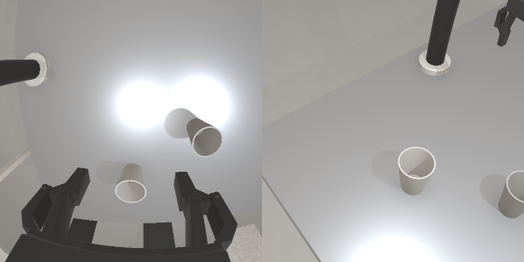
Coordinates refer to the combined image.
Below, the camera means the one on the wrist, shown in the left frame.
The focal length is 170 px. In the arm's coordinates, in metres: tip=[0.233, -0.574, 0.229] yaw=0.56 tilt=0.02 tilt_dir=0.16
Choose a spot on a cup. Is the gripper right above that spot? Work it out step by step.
Cup: pixel (205, 138)
Where the gripper would land: (139, 104)
Error right in the image ≈ 0.163 m
Error up in the image ≈ -0.074 m
Image right, in the arm's axes = (cos(yaw), sin(yaw)) = (cos(0.56), sin(0.56)) = (0.847, 0.531)
Image up, in the arm's axes = (-sin(yaw), cos(yaw)) = (-0.531, 0.847)
Move = error right × image right + error up × image up = 0.163 × (0.847, 0.531) + (-0.074) × (-0.531, 0.847) = (0.177, 0.024) m
New position = tip + move = (0.233, -0.574) + (0.177, 0.024) = (0.410, -0.550) m
Distance to move = √(0.177² + 0.024²) = 0.179 m
Lined up (within 0.02 m)? 0.179 ≥ 0.02, so no
